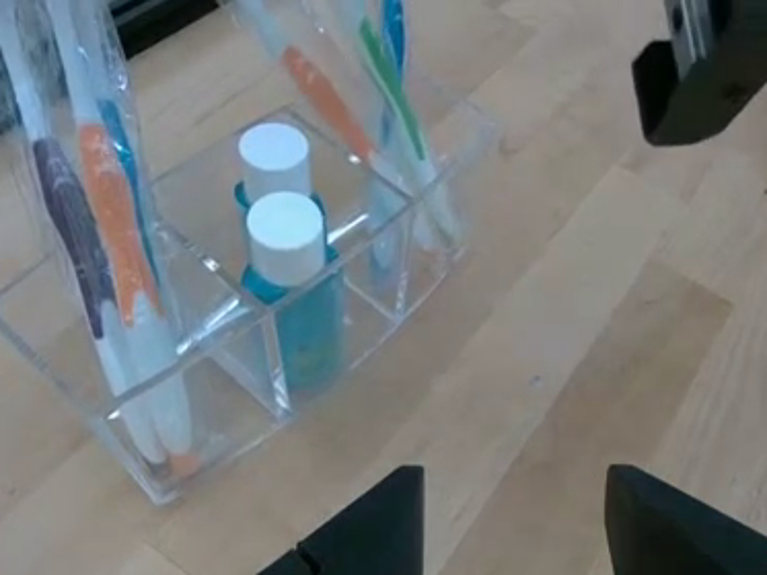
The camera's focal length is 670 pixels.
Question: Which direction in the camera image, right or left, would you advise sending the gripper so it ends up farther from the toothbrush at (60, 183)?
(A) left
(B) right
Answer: B

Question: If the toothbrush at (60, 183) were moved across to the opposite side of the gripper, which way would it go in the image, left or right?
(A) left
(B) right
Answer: B

